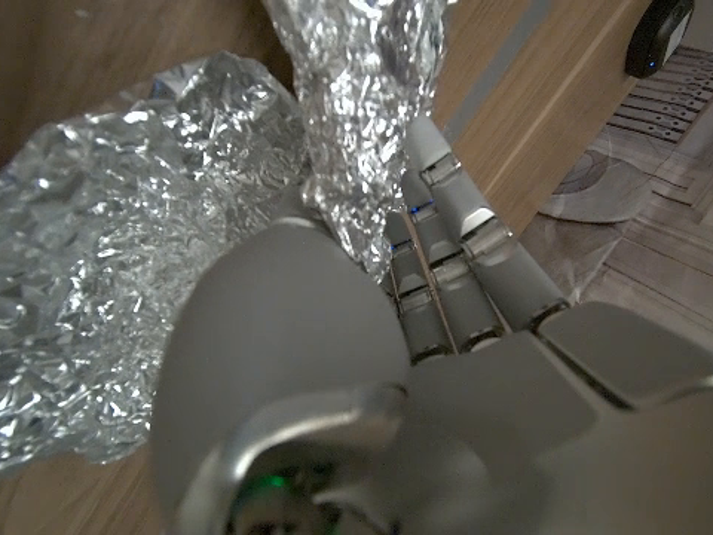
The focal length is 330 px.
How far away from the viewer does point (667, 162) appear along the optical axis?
0.356 meters

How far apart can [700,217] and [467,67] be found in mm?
331

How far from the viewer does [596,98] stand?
1.123 feet

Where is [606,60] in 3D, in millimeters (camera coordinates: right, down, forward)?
(245, -186, 302)

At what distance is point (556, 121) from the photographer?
1.011ft

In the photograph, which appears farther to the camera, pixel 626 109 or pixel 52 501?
pixel 626 109

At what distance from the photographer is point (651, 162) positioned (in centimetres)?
36.7

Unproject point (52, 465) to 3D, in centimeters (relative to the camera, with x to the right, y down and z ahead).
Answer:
(-14.5, 8.8, 17.3)

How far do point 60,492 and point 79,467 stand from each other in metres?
0.018

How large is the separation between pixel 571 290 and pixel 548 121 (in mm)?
188

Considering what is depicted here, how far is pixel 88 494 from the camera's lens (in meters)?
0.200

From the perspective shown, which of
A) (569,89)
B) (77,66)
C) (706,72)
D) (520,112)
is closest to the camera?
(77,66)

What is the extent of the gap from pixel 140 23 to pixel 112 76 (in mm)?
16

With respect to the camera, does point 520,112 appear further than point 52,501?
Yes

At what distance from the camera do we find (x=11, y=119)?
10.0 centimetres

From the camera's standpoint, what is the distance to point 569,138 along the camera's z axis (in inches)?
14.00

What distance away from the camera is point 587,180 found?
41.0cm
